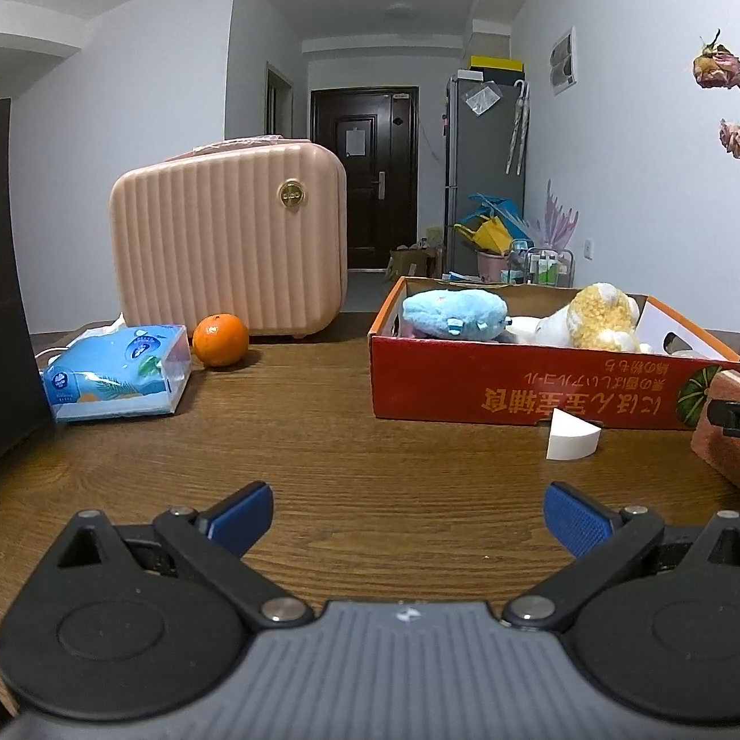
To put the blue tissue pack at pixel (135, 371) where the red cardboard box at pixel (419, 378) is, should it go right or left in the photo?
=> right
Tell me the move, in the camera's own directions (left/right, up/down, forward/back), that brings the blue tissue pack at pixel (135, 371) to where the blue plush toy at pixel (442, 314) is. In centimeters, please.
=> right: 26.2 cm, then up: 4.4 cm, then forward: 2.1 cm
